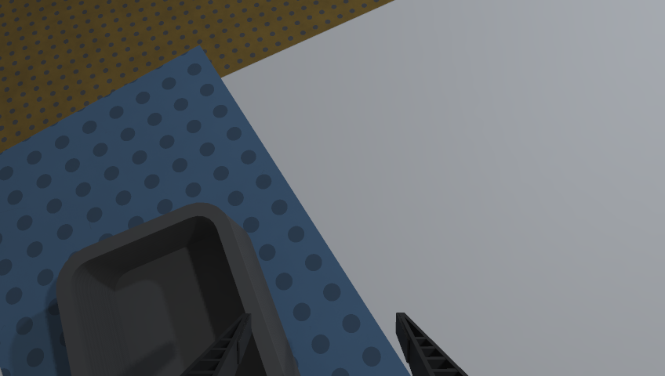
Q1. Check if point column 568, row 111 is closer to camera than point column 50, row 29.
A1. yes

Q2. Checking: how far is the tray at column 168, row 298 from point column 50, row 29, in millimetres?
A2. 1526

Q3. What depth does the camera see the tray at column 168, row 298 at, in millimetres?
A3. 260

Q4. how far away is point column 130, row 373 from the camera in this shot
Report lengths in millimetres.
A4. 244

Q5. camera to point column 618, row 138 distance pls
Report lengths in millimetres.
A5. 281

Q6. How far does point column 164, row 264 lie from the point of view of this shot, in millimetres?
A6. 268

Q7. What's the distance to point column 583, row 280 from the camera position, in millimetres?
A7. 252

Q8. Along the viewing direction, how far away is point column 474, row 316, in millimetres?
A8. 249

